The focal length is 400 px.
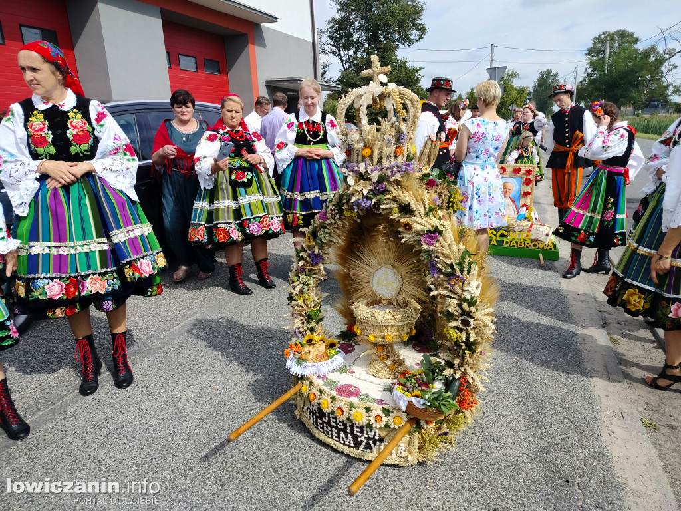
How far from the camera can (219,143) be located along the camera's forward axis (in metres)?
4.06

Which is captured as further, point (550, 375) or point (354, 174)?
point (550, 375)

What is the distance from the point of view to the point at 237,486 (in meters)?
2.03

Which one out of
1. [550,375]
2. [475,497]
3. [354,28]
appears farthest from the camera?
[354,28]

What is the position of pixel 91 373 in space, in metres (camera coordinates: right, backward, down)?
(-1.77, -2.83, 0.84)

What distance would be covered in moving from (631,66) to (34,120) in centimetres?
5825

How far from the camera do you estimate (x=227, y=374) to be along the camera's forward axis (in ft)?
9.84

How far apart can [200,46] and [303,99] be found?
9089mm

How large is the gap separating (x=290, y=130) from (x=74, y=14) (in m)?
6.33

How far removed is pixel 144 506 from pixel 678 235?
10.9ft

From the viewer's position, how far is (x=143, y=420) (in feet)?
8.30

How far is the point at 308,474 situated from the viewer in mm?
2094

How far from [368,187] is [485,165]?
2287 mm

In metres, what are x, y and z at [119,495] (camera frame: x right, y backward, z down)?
(-1.12, -2.02, 1.21)

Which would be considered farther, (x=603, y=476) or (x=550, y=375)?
(x=550, y=375)

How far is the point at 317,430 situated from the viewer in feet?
7.53

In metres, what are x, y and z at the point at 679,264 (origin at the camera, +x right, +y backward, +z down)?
(2.12, -2.49, 0.06)

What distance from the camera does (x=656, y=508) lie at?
1884mm

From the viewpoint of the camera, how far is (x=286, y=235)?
7.02m

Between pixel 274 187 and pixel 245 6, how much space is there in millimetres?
9243

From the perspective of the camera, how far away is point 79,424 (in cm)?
250

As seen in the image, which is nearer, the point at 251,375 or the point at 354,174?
the point at 354,174

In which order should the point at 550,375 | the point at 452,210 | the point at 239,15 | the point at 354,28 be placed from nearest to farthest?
1. the point at 452,210
2. the point at 550,375
3. the point at 239,15
4. the point at 354,28
